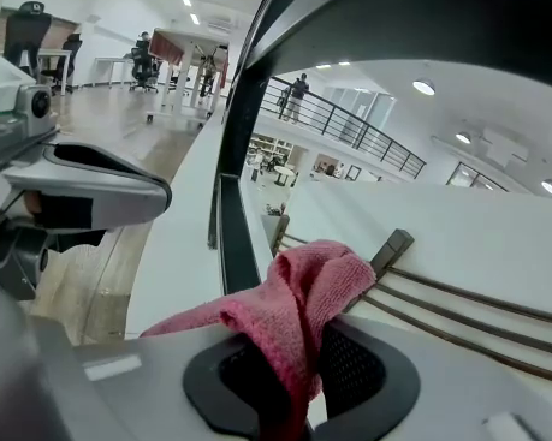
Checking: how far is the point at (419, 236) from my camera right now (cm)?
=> 110.9 cm
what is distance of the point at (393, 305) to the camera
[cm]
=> 119.6 cm
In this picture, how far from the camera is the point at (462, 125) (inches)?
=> 129.5 in
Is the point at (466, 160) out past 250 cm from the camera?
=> yes
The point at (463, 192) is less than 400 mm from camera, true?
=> no
